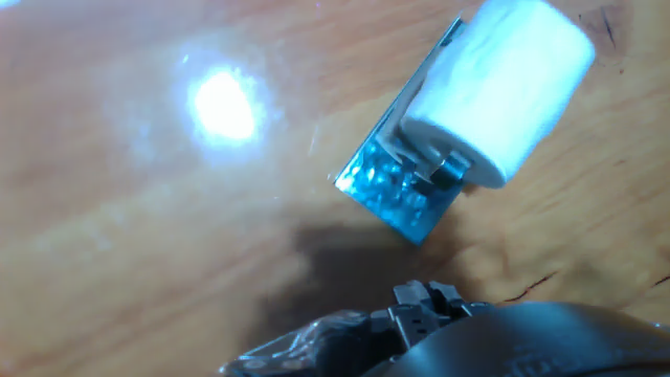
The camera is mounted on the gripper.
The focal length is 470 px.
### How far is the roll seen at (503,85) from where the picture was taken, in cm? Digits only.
31.4

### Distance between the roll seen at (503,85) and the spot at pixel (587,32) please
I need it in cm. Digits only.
19.7

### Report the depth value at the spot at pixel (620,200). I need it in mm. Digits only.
458

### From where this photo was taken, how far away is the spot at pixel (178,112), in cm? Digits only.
38.6

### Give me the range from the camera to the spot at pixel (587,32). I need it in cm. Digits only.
44.6

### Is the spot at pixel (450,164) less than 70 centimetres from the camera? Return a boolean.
true

